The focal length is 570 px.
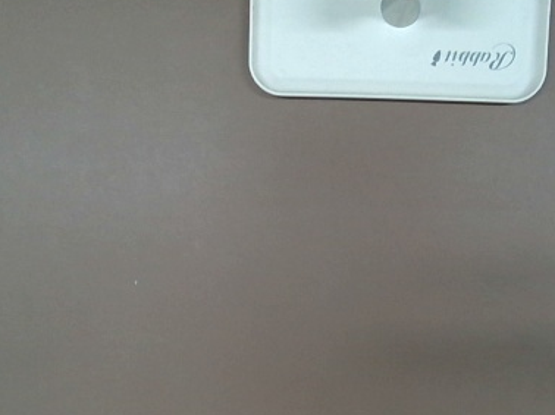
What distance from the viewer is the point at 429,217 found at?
23.89 inches

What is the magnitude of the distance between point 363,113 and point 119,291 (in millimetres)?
324

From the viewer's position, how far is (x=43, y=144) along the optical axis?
0.624 meters

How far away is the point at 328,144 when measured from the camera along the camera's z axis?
2.005 ft

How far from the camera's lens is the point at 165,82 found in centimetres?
61.8

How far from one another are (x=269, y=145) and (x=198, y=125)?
7.7 centimetres

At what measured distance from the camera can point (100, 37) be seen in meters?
0.621

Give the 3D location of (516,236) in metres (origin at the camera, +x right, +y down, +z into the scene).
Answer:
(0.258, 0.032, 0.603)

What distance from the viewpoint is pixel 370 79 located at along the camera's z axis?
60.8 centimetres

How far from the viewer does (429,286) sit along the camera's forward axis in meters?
0.607

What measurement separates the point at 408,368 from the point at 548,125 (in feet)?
0.990

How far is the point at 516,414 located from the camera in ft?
1.980

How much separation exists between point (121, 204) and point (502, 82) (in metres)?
0.425

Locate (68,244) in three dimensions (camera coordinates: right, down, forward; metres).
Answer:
(-0.226, 0.041, 0.624)

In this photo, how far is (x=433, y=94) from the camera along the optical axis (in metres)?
0.605

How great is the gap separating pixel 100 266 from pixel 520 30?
51.1 cm

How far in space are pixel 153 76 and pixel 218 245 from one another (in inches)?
7.44

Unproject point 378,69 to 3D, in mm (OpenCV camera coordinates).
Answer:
(106, -143, 608)
